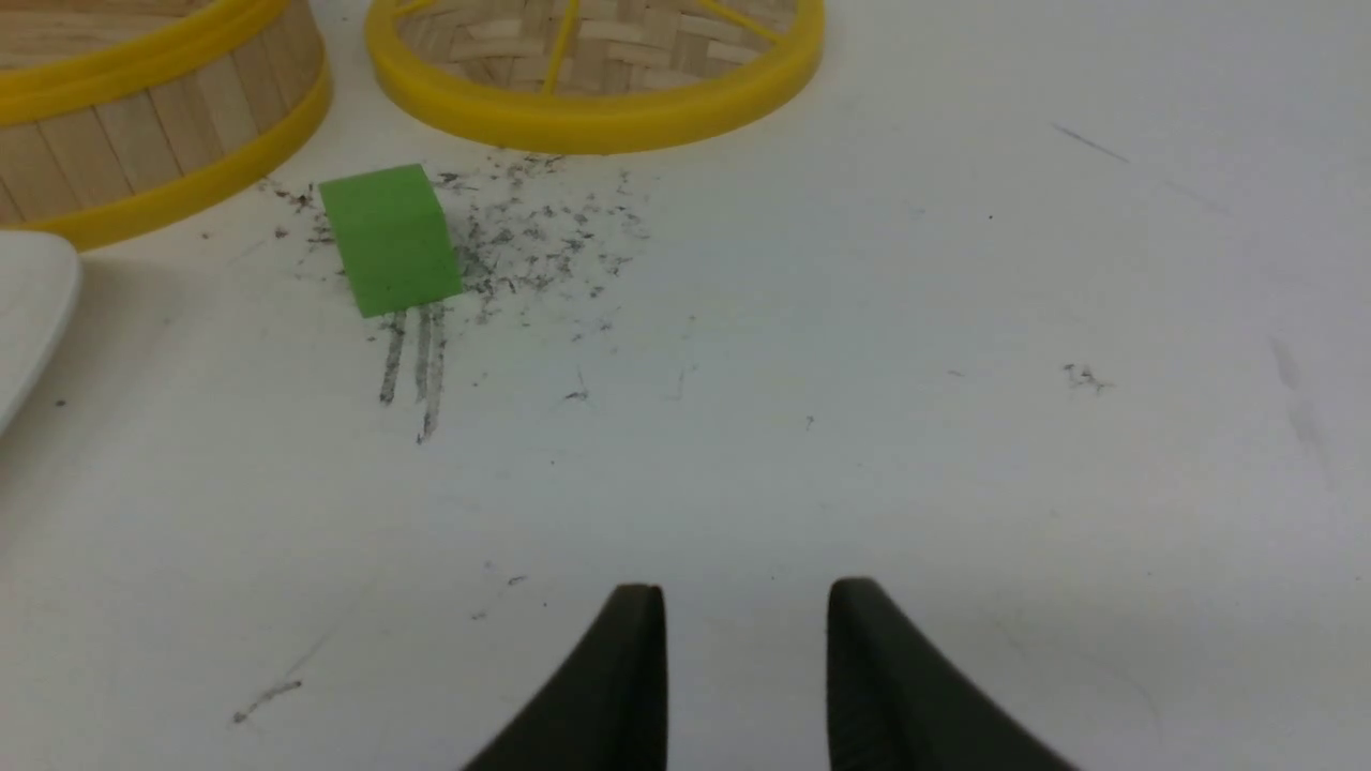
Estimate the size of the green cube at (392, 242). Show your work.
Real size: about 4.7 cm
Edge pixels: (373, 173), (411, 307)
Apparent size = sqrt((411 - 373)^2 + (307 - 173)^2) = 139 px
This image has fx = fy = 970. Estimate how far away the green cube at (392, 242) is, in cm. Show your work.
Distance = focal length * real size / apparent size = 970 * 4.7 / 139 = 32.8 cm
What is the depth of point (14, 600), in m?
0.252
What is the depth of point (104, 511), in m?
0.273
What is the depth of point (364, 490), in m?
0.279
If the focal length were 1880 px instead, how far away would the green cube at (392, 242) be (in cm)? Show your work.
Distance = focal length * real size / apparent size = 1880 * 4.7 / 139 = 63.6 cm
